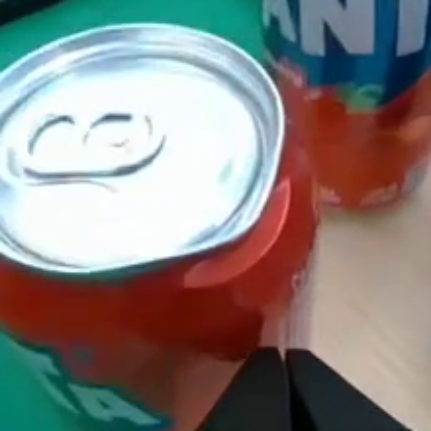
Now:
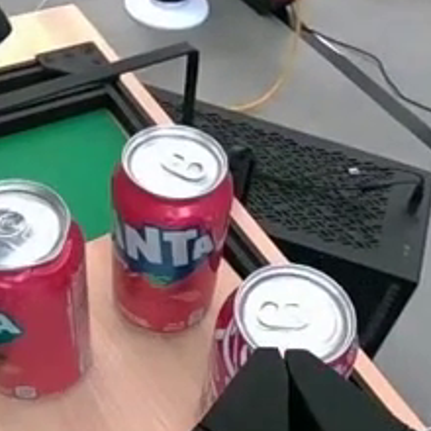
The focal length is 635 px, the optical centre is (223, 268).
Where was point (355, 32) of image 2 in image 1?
out of view
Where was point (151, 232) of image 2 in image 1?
out of view
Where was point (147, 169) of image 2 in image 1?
out of view
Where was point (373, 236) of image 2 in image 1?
out of view
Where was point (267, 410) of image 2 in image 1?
on the gripper
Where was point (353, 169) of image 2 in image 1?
out of view
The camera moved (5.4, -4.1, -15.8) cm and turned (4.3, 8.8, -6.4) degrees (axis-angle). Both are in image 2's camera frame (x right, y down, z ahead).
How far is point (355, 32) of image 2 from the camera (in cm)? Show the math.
In image 1: out of view, so can't triangulate
Depth: about 237.3 cm
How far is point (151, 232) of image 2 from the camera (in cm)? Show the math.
In image 1: out of view, so can't triangulate
Depth: about 32.8 cm
